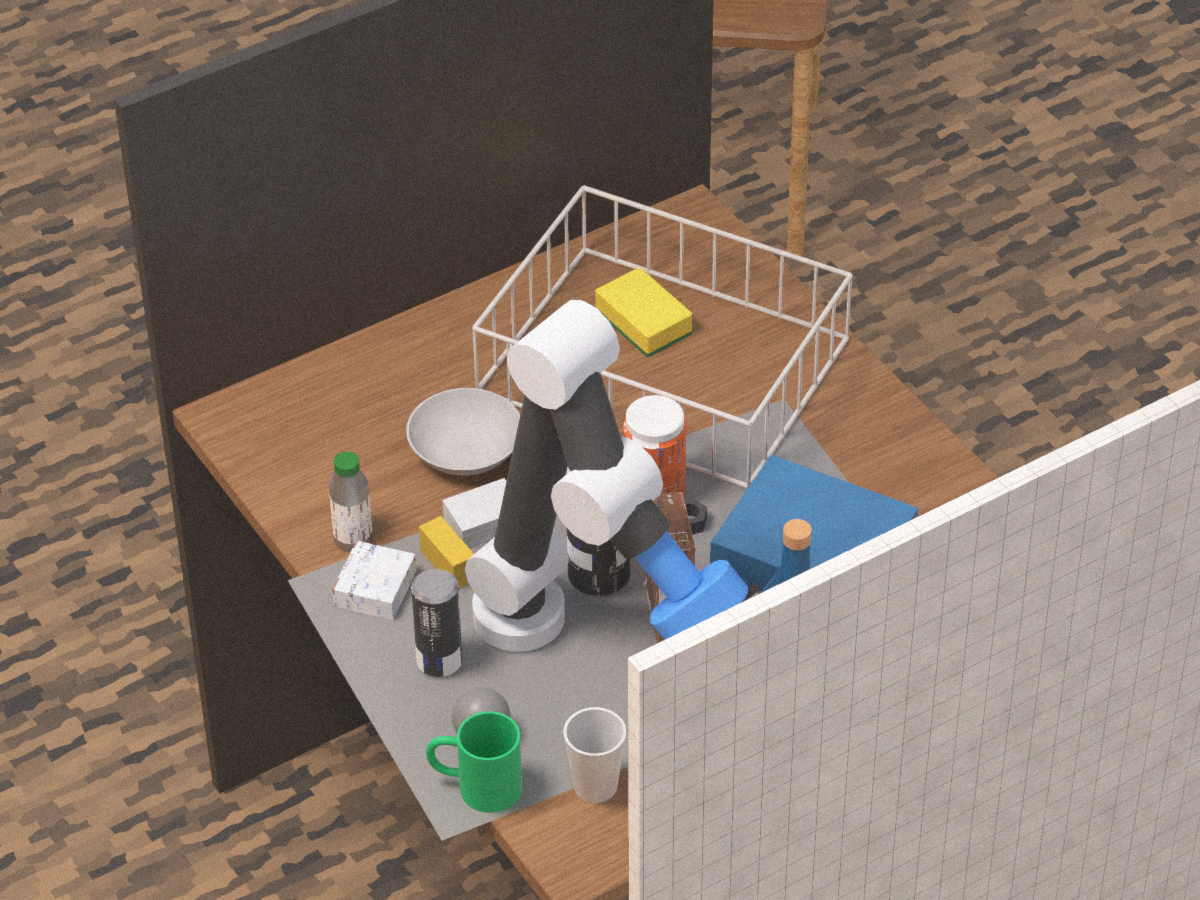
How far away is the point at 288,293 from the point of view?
4.12 m

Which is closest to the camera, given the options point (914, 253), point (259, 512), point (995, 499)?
point (995, 499)

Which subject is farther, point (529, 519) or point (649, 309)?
point (649, 309)

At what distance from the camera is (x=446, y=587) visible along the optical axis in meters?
3.74

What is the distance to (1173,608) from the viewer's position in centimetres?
356.2

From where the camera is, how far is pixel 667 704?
314.0 cm

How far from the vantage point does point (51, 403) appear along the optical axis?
521.8 cm

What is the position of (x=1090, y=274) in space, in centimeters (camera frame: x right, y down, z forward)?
(79.7, -28.5, 540.7)

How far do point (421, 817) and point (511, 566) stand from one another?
3.132ft

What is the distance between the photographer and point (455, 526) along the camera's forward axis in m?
3.96

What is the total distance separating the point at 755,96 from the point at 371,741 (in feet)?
5.09

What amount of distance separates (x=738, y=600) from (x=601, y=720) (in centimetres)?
23.1

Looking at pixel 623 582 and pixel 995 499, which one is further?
pixel 623 582

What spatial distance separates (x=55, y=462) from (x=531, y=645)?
1506 mm

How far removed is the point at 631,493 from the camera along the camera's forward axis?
3509mm

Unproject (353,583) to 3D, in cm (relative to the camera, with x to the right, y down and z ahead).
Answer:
(-28.8, 15.6, 388.7)

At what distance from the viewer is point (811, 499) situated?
3.95 m

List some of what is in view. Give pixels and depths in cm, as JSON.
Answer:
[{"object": "box", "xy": [374, 580], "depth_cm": 389.0}]
